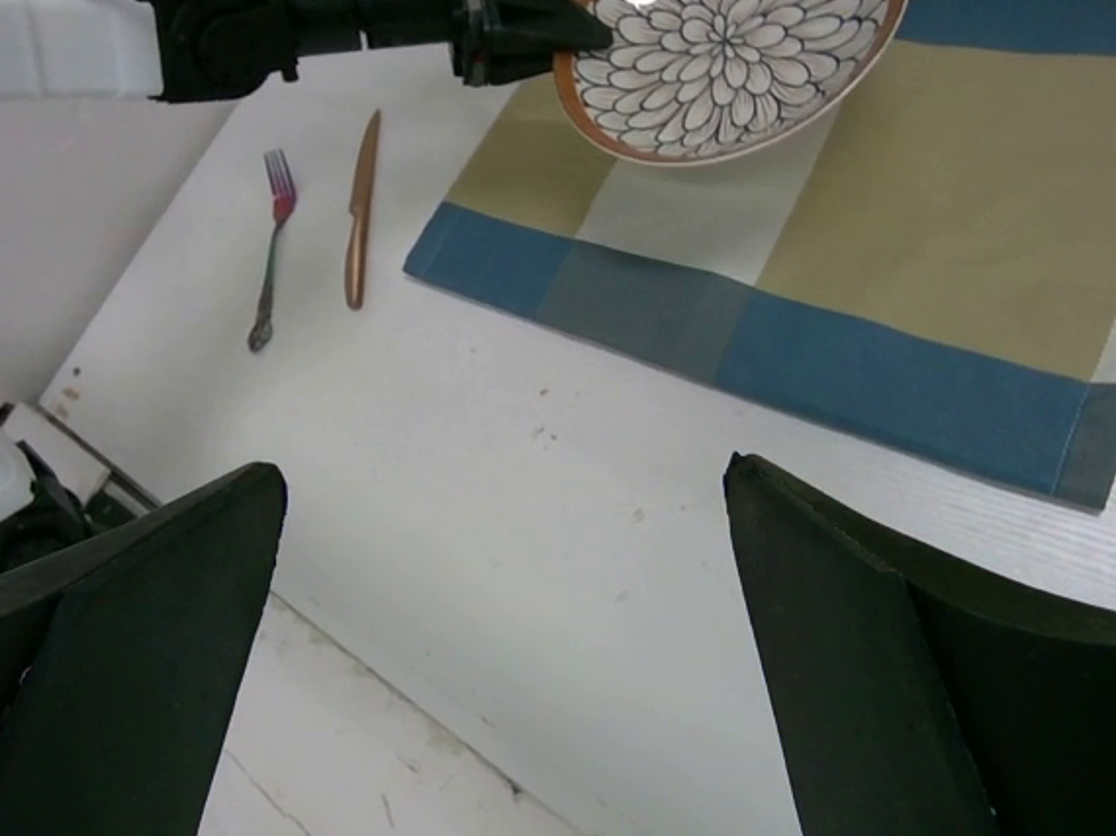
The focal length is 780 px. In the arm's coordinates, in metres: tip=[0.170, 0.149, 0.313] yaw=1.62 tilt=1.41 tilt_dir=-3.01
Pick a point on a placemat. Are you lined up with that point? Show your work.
Placemat: at (915, 277)
Spot straight below the gripper: (778, 678)
Gap right in the picture ≈ 0.110 m
Gap up in the picture ≈ 0.202 m
Picture right, in the arm's axes = (cos(yaw), sin(yaw)) = (cos(1.62), sin(1.62)) = (-0.049, 0.999)
Picture up, in the arm's axes = (-sin(yaw), cos(yaw)) = (-0.999, -0.049)
Move = gap right * picture right + gap up * picture up = 0.110 * (-0.049, 0.999) + 0.202 * (-0.999, -0.049) = (-0.207, 0.100) m
New position = tip + move = (0.170, 0.149) + (-0.207, 0.100) = (-0.037, 0.249) m
Distance to move = sqrt((-0.207)^2 + 0.100^2) = 0.230 m
Lined up (within 0.02 m)? 0.230 >= 0.02, so no
